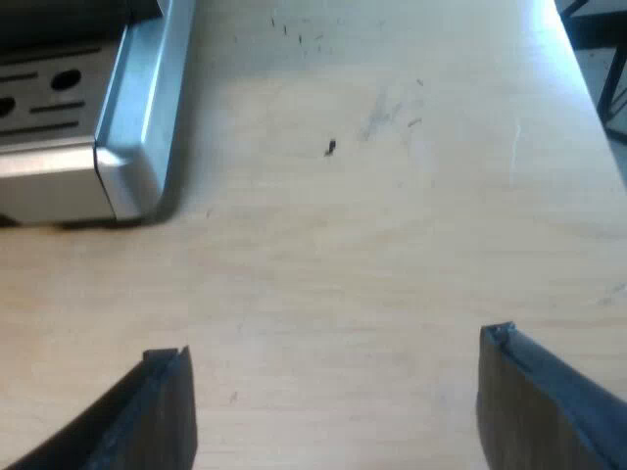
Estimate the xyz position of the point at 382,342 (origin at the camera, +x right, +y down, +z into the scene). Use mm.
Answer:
(30, 49, 301)

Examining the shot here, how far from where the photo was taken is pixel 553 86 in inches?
15.14

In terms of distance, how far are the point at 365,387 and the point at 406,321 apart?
0.040 metres

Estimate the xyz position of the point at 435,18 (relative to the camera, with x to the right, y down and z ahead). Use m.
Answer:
(0.082, -0.166, 0.437)

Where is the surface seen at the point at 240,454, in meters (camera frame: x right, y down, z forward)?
(-0.038, 0.097, 0.279)

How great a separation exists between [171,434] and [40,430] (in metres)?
0.232

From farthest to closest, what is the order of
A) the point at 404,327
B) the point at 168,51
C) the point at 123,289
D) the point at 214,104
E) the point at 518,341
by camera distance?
the point at 214,104
the point at 168,51
the point at 123,289
the point at 404,327
the point at 518,341

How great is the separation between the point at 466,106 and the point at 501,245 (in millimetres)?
108

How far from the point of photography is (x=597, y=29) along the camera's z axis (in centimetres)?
145.5

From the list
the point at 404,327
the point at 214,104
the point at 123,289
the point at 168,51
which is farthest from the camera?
the point at 214,104

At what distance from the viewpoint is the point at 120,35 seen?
14.85 inches

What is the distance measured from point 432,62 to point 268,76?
11.4 cm

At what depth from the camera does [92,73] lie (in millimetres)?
359

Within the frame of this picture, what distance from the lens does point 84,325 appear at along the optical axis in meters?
0.329

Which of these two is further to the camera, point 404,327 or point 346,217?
point 346,217

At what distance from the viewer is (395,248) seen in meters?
0.332

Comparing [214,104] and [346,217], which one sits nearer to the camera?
[346,217]

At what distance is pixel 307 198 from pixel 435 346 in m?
0.120

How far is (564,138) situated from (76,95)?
0.943 feet

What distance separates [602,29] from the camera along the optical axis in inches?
57.21

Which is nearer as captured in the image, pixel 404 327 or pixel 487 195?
pixel 404 327

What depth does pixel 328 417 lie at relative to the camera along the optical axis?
283 millimetres

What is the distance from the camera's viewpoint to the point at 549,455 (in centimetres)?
8.5
